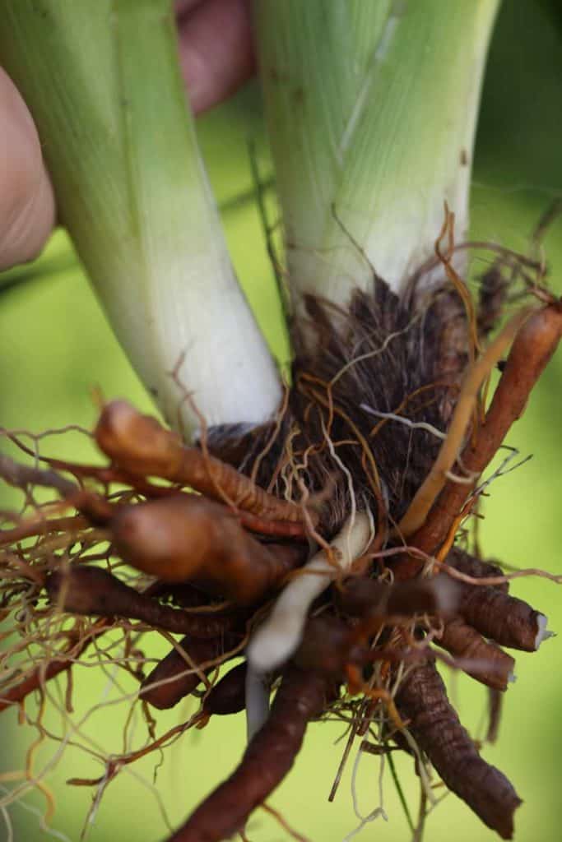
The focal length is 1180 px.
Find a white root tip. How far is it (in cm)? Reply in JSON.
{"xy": [304, 596], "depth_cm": 20.8}
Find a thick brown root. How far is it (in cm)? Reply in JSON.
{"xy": [128, 603], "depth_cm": 21.9}
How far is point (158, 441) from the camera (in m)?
0.194
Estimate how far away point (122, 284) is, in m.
0.266
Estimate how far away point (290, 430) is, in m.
0.253
